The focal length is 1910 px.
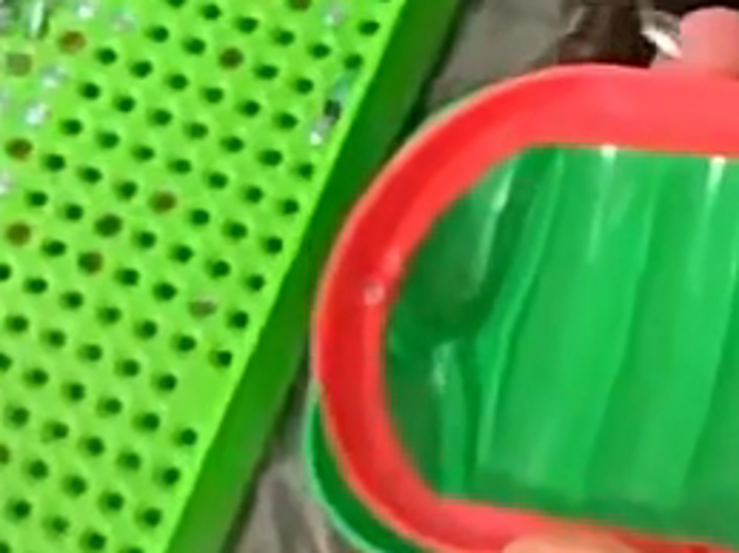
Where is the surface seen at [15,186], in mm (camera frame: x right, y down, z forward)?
(-61, -16, 338)

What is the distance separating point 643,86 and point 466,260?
45mm

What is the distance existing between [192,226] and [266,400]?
0.107ft

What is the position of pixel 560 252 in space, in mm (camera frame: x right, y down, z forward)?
(29, -4, 289)

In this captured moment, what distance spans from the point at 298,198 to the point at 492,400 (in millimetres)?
61

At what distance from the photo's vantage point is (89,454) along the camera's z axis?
322 millimetres

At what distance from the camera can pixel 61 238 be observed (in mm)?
334

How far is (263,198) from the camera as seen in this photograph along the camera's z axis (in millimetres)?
330

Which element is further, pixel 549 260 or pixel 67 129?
pixel 67 129

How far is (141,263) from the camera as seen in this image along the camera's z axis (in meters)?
0.330

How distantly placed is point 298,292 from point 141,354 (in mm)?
28

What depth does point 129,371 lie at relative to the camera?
32.5 centimetres

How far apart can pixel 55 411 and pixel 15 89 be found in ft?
0.191

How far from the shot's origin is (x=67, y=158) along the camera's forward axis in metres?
0.338

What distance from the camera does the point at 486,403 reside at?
28.8cm

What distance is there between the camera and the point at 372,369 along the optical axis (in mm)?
282

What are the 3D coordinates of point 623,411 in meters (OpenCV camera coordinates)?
(0.037, 0.020, 0.278)

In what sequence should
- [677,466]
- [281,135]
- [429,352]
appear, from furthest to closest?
[281,135]
[429,352]
[677,466]

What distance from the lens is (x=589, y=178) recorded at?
0.948 feet

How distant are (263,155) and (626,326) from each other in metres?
0.080

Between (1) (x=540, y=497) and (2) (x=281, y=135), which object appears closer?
(1) (x=540, y=497)

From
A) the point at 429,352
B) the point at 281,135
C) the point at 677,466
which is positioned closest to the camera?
the point at 677,466

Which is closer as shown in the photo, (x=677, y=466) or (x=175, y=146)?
(x=677, y=466)
